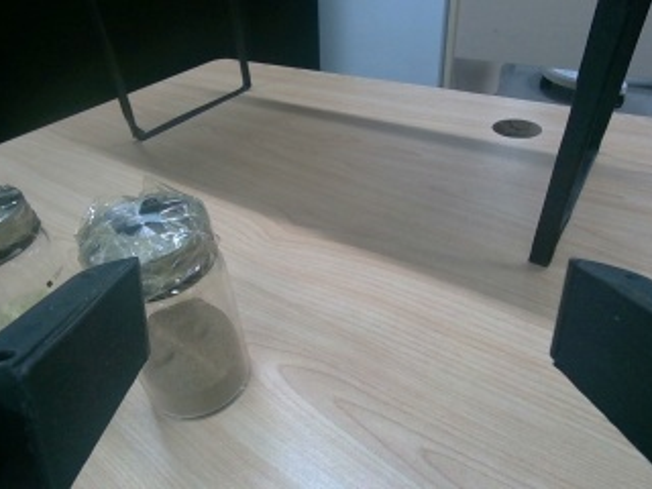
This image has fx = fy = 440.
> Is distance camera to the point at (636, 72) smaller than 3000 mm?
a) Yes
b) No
a
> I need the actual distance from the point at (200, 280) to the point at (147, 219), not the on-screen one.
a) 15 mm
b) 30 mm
b
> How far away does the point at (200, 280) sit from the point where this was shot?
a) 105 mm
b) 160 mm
b
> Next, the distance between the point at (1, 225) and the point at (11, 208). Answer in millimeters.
9 mm
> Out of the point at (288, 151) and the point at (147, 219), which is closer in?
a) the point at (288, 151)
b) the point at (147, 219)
b
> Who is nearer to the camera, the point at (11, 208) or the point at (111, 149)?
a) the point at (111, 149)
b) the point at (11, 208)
b
